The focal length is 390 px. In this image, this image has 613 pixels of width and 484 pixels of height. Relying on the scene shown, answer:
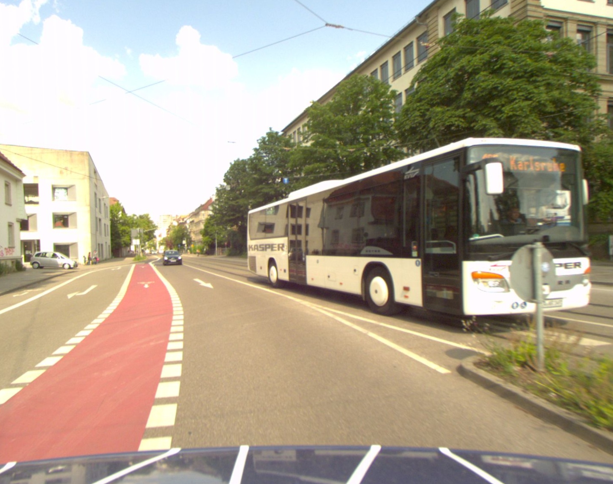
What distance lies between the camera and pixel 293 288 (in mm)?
14687

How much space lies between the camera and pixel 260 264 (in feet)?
50.0

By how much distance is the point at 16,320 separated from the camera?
933cm

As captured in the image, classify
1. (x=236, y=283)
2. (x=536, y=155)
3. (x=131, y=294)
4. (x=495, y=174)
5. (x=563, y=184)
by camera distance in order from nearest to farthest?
(x=495, y=174) < (x=536, y=155) < (x=563, y=184) < (x=131, y=294) < (x=236, y=283)

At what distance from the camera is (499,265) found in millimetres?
6149

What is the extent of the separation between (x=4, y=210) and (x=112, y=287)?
52.6 ft

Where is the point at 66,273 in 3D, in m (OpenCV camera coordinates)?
(-18.67, 2.46, 27.43)

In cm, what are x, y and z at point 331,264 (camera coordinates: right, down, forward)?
(54, 58, 1006)

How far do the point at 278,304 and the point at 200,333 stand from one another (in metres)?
3.53

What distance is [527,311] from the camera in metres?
4.20

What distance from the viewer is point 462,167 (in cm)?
643

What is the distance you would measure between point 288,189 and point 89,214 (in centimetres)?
2396

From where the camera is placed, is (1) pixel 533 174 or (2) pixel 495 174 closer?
(2) pixel 495 174

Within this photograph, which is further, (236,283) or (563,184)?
(236,283)

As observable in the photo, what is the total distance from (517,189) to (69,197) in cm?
4815

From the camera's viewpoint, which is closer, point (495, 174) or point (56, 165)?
point (495, 174)

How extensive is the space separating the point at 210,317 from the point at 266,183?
118 feet

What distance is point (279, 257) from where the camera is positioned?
13.4m

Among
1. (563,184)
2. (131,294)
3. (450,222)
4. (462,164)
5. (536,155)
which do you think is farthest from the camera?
(131,294)

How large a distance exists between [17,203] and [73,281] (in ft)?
43.9

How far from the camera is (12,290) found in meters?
15.9

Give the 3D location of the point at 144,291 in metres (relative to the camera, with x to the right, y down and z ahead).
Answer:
(-6.70, 2.04, 14.93)

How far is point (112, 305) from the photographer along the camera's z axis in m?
11.6
